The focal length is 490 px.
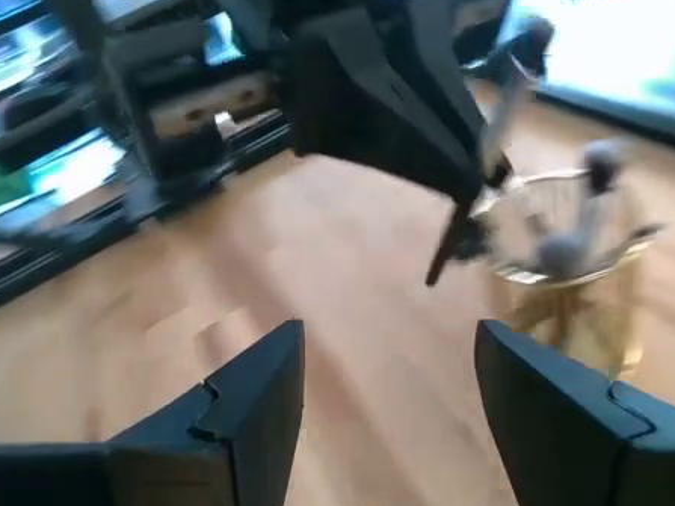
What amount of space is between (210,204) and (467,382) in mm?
376

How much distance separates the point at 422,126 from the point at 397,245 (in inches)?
10.05

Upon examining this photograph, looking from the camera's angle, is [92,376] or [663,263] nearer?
[663,263]

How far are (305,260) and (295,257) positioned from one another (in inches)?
0.53

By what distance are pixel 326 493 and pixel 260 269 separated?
0.221 m

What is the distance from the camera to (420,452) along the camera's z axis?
28.0 centimetres

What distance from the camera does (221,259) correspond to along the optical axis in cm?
48.4

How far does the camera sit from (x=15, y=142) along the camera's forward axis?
0.844 meters

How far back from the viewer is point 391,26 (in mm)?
182

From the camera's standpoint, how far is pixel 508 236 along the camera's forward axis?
257mm

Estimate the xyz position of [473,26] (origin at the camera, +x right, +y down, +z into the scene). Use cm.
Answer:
(6.3, -10.6, 22.6)

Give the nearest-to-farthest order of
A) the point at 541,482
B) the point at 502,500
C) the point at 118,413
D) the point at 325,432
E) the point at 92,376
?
1. the point at 541,482
2. the point at 502,500
3. the point at 325,432
4. the point at 118,413
5. the point at 92,376

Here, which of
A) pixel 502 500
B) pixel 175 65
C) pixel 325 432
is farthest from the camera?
pixel 325 432

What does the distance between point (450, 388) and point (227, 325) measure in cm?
19.7

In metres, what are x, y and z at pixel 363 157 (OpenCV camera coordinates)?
(0.010, -0.036, 0.185)

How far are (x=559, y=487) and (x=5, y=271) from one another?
2.156 ft

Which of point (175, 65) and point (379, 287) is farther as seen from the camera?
point (379, 287)

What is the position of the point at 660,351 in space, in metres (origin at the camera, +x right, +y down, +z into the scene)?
(0.187, 0.057, 0.275)

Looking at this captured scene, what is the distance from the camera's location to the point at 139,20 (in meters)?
0.837

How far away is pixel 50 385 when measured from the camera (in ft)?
1.411

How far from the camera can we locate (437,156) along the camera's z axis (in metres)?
0.163

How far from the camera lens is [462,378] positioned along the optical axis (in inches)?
12.04

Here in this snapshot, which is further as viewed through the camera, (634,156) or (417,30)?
(634,156)
